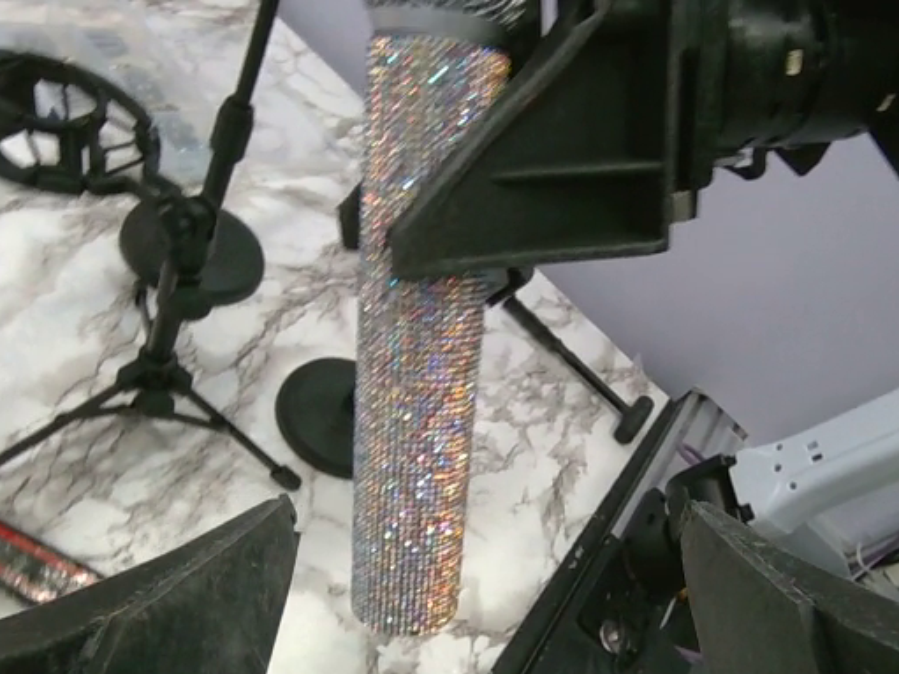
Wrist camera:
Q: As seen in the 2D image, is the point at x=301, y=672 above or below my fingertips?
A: Below.
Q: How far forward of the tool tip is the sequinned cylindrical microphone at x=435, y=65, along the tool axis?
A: ~4.1 in.
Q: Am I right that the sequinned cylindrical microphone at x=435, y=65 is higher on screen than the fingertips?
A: Yes.
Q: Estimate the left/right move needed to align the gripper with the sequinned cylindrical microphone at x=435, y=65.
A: 0.6 in to the left.
